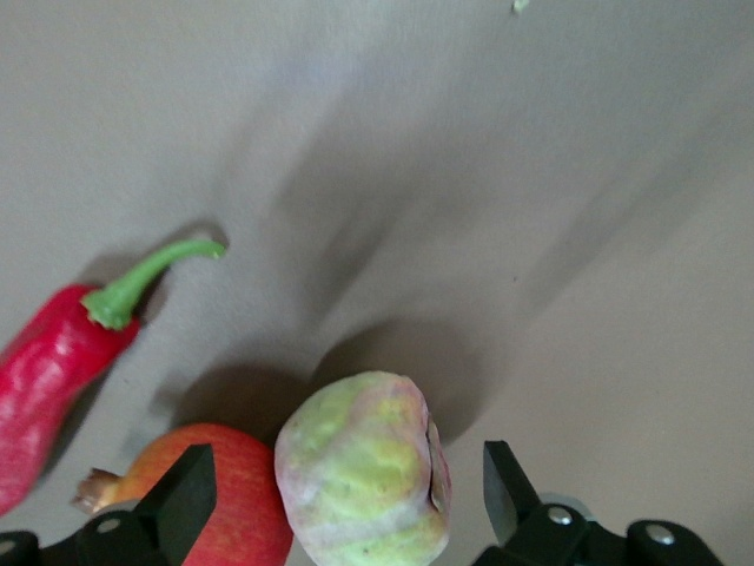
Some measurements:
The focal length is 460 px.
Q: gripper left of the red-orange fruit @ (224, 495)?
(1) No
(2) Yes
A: 1
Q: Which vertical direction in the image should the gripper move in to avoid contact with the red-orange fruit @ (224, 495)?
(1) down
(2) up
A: 2
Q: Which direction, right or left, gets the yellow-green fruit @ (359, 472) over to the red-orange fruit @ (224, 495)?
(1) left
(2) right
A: 1
